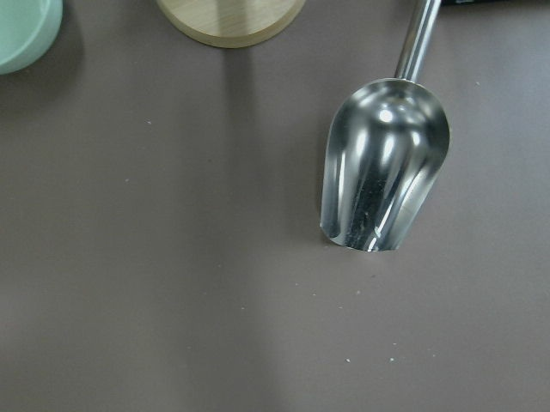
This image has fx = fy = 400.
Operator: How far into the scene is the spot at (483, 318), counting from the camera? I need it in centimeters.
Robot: 36.2 cm.
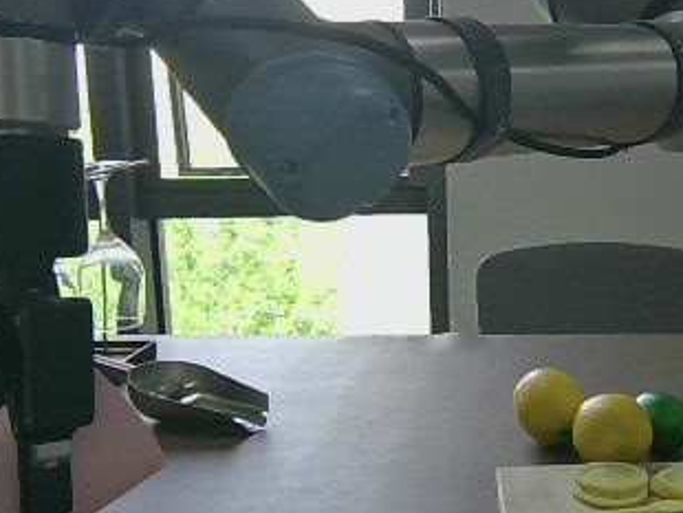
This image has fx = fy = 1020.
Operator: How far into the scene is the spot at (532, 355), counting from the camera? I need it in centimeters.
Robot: 124.1 cm.
